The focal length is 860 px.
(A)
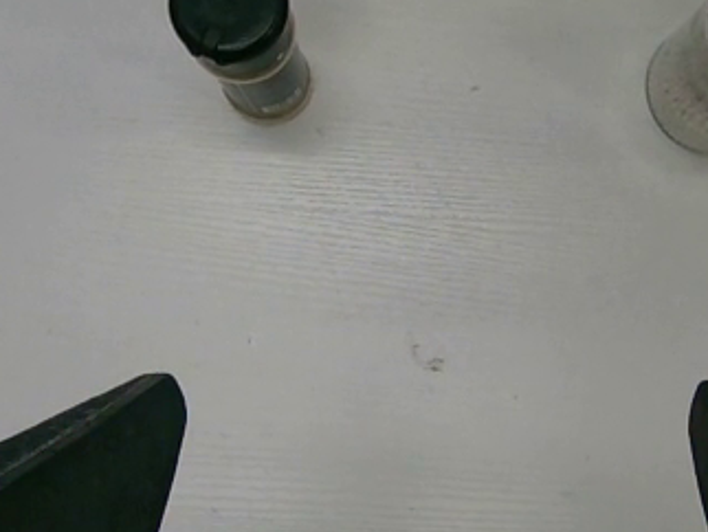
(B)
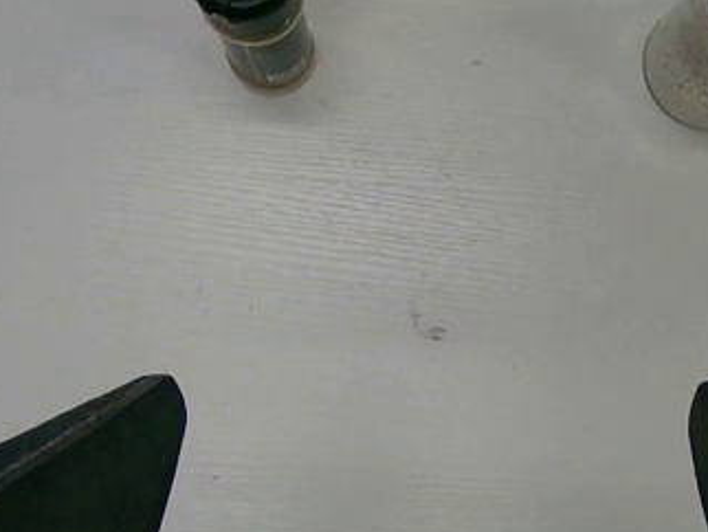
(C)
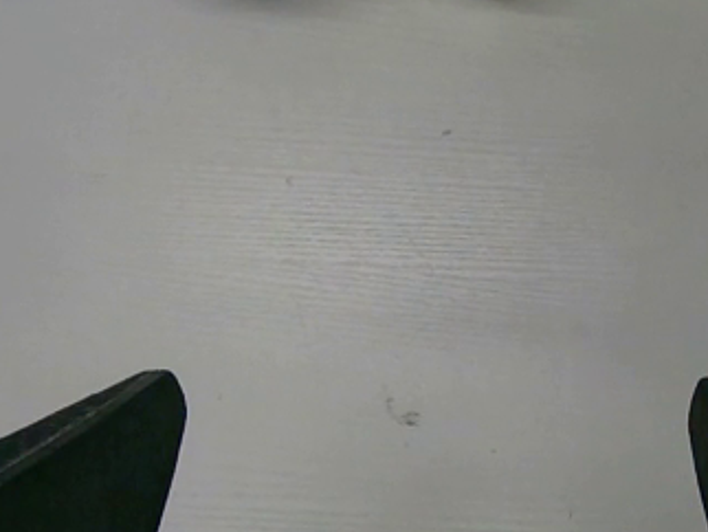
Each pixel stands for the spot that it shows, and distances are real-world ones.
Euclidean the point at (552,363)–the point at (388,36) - 0.166 metres.
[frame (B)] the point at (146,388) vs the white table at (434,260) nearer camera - The point at (146,388).
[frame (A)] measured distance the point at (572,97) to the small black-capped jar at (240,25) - 0.172 metres.
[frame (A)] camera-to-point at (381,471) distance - 0.387 metres.
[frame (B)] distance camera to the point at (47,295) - 0.399 metres.
